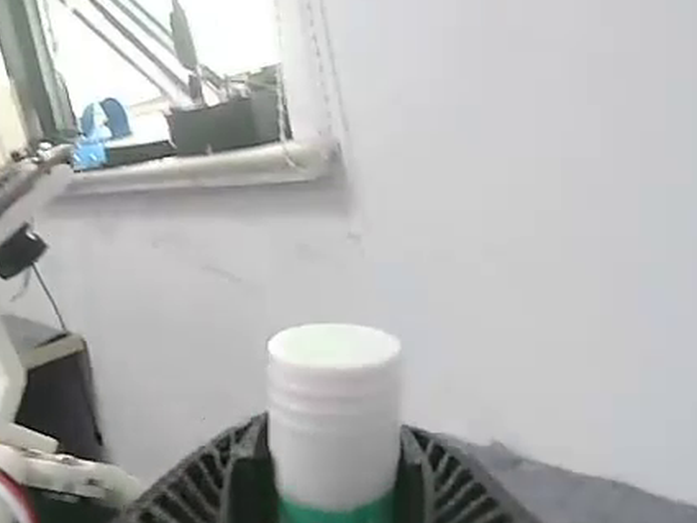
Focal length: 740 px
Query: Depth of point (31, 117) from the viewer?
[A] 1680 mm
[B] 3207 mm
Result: A
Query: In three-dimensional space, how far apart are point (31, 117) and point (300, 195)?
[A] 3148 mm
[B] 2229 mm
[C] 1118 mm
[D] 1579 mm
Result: C
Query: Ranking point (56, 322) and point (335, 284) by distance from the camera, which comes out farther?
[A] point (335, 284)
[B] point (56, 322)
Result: B
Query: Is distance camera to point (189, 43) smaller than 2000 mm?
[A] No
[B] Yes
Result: B
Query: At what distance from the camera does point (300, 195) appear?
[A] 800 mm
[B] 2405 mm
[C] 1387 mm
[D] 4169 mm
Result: A
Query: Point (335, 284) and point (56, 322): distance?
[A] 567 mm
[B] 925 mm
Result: B
